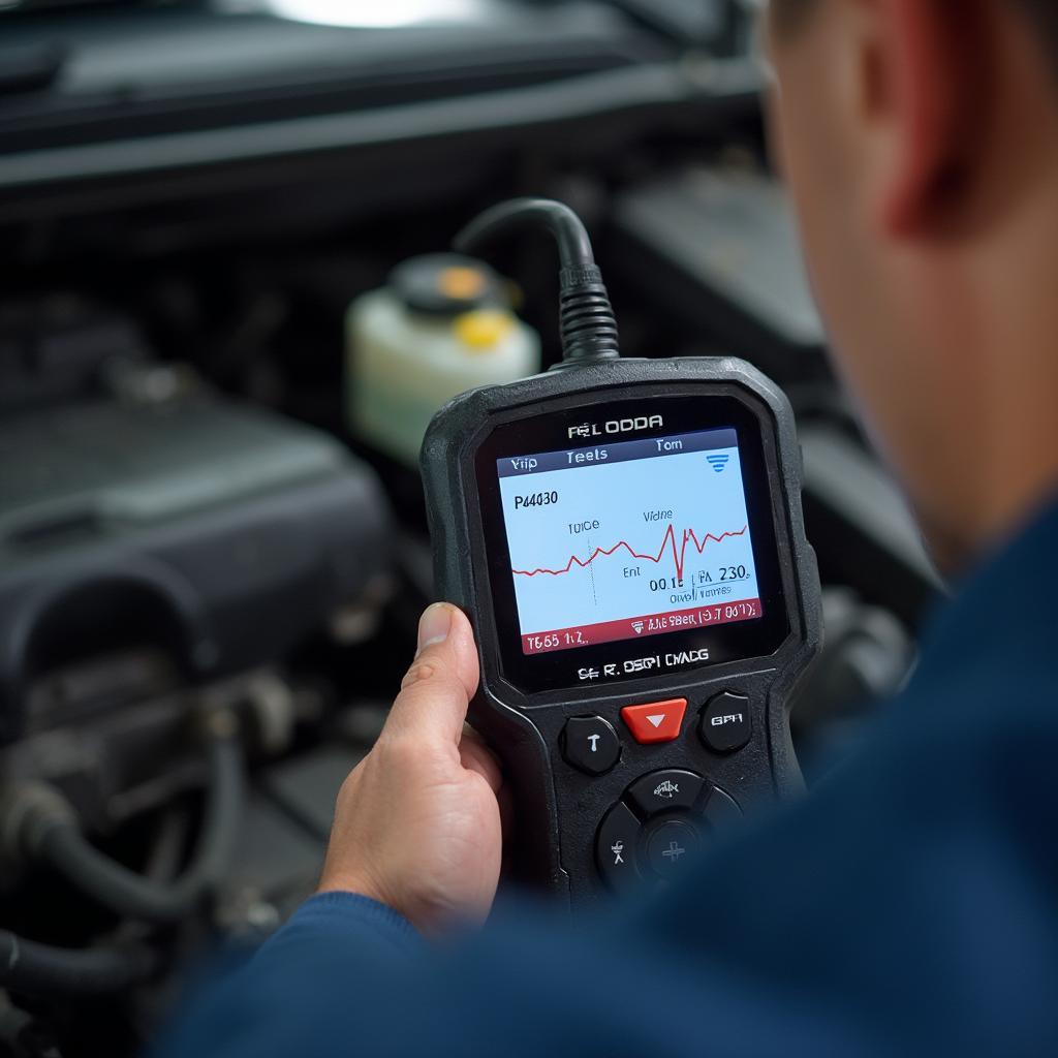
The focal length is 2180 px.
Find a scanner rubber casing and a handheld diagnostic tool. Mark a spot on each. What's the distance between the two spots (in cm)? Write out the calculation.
Scanner rubber casing: at (539, 725), depth ~ 66.5 cm
Handheld diagnostic tool: at (623, 586), depth ~ 68.5 cm
Offset in the image plane ~ 5.0 cm
Depth offset = 68.5 - 66.5 = 2.0 cm
Distance = sqrt(offset in the image plane**2 + depth offset**2) = sqrt(5.0**2 + 2.0**2) = 5.4 cm
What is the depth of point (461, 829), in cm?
62.6
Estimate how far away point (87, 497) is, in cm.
86.4
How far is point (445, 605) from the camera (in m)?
0.654
